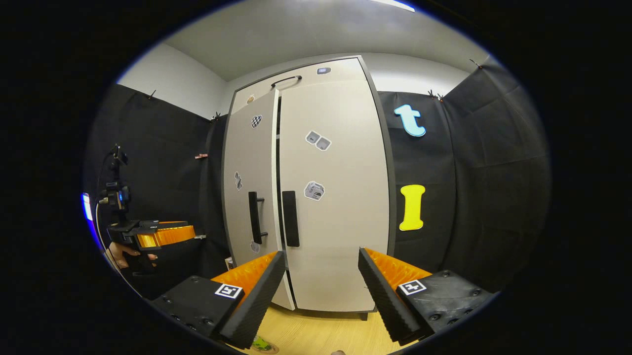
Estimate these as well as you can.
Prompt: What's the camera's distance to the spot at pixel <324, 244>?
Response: 34.5 cm or so.

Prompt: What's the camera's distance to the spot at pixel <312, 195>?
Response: 36.1 cm or so.

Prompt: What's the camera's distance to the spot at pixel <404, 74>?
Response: 108.7 cm or so.

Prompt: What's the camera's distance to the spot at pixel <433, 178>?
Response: 83.6 cm or so.

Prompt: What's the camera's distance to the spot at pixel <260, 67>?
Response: 149.1 cm or so.

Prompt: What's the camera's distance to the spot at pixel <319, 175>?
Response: 36.1 cm or so.

